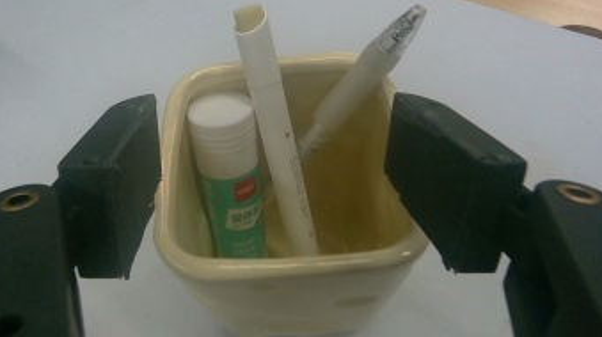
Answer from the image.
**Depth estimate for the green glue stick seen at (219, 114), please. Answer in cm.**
around 14.3 cm

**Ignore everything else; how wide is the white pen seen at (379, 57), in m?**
around 0.010 m

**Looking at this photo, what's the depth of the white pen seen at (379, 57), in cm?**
around 12.7 cm

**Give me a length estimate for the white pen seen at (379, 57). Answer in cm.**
around 6.7 cm

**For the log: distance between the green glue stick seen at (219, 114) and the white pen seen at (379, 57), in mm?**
around 59 mm

